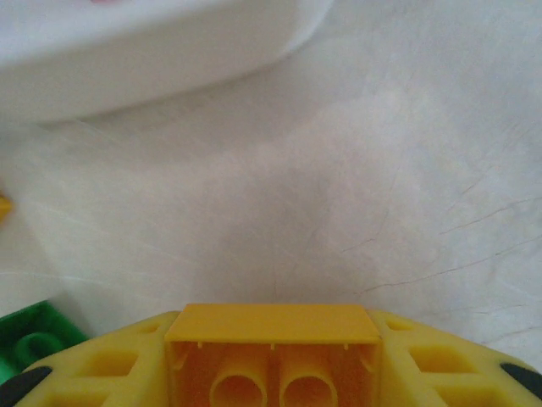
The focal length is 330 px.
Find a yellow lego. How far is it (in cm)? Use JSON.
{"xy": [212, 355], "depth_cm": 8.3}
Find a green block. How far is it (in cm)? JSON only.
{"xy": [35, 332], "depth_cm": 11.3}
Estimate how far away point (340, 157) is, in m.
0.12
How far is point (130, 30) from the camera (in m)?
0.12
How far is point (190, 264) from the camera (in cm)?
12.0
